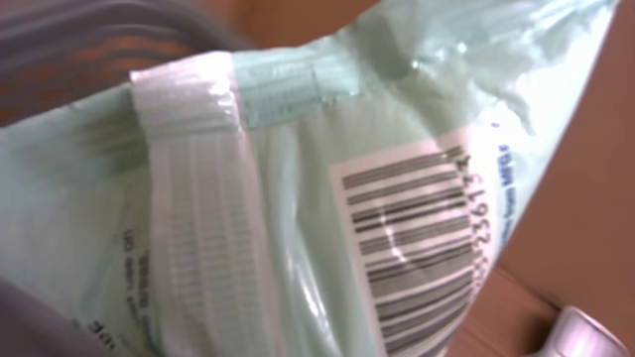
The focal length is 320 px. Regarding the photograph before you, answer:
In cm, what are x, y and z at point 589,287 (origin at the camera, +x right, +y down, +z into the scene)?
(49.4, 19.7, 58.2)

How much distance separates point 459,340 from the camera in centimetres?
53.2

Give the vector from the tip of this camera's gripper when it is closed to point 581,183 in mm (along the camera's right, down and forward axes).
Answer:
(396, -27, 384)

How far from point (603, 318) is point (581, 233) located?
223 mm

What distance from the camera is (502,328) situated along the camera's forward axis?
0.57 meters

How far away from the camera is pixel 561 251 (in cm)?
57.0

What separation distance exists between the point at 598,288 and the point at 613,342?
8.7cm

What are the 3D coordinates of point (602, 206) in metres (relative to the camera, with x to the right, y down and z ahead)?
(0.430, 0.041, 0.483)

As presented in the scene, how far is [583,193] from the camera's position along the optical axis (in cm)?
48.8

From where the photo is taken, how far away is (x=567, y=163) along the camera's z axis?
474mm

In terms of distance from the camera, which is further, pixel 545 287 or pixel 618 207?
pixel 545 287

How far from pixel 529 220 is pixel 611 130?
0.668ft

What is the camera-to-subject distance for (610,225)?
1.623 feet

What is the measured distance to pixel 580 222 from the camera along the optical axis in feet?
1.70

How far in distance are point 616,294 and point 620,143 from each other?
0.31 m

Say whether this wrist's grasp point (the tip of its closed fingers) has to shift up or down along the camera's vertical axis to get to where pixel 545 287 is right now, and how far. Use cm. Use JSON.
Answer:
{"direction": "down", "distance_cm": 18.2}

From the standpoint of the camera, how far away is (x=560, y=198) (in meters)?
0.51

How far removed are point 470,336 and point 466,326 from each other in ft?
0.05

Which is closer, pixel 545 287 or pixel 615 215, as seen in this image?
pixel 615 215

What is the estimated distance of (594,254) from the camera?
0.54 metres

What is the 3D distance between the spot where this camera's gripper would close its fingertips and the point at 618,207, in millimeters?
583

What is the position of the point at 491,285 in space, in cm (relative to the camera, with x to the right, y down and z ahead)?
(33.0, 20.2, 61.2)

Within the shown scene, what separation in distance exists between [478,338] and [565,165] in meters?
0.32

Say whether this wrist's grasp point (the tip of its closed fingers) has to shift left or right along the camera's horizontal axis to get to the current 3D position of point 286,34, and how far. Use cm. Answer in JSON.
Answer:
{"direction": "left", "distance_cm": 6.1}

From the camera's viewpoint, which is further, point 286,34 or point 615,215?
point 286,34
